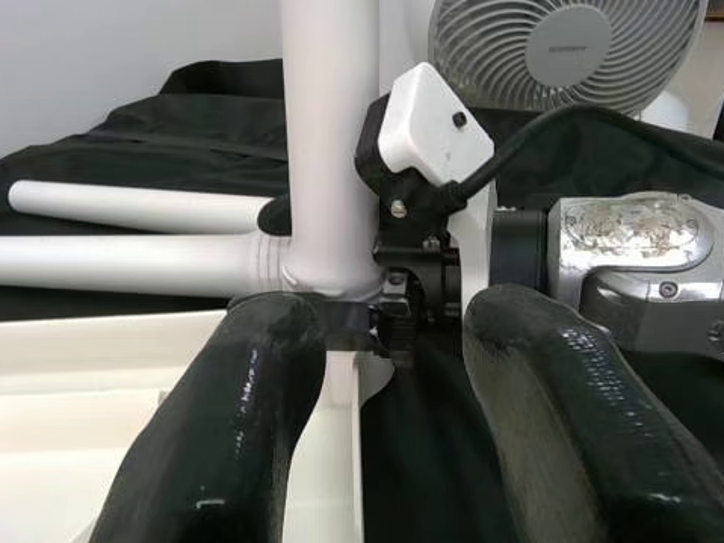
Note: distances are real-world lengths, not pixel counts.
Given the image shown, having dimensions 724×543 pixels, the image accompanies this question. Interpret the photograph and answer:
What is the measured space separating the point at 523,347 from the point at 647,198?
0.619 feet

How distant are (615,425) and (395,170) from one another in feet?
0.551

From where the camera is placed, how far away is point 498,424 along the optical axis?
87 mm

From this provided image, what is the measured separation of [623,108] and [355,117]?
1.348 feet

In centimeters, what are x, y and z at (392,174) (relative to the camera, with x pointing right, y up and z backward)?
(1.1, 3.6, -22.7)

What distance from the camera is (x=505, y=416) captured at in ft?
0.275

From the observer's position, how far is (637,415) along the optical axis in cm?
6.5

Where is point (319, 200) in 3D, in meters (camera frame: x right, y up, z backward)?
(-0.017, 0.029, -0.250)

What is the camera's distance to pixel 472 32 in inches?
20.35

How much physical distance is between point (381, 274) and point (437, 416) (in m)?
0.071

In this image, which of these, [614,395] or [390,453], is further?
[390,453]

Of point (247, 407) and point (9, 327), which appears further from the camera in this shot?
point (9, 327)

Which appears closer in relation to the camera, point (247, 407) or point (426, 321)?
point (247, 407)

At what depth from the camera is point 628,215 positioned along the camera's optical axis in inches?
9.29

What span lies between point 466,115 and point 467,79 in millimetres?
336

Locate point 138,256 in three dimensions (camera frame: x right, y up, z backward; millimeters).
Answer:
(-119, 8, -323)

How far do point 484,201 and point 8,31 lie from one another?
484mm

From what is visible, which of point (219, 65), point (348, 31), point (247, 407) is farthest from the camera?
point (219, 65)

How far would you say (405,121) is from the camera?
0.213m

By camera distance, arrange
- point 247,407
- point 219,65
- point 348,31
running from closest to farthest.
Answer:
point 247,407 → point 348,31 → point 219,65

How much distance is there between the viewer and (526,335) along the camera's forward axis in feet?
0.261

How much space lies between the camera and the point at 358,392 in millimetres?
265

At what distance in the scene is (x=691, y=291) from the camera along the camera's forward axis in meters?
0.222
